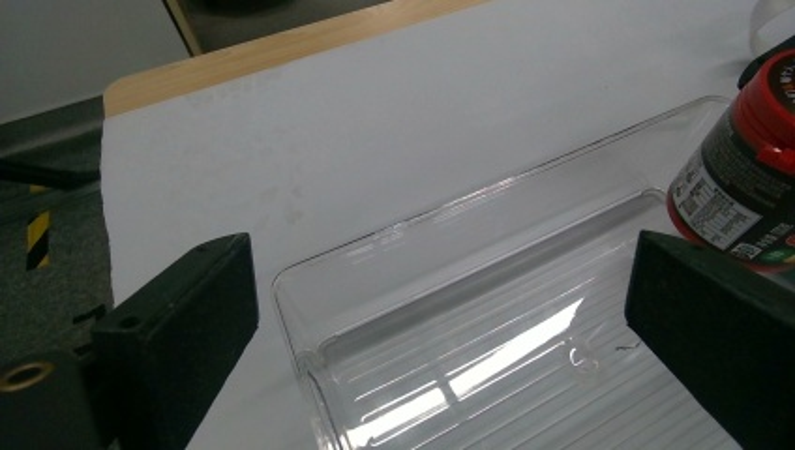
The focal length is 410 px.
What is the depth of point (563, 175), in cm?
29.2
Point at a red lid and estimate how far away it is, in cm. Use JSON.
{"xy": [765, 100], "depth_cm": 15.6}
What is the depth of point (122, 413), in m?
0.063
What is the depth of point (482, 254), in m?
0.256
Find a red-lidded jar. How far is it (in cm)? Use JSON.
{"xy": [732, 186], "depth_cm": 17.2}
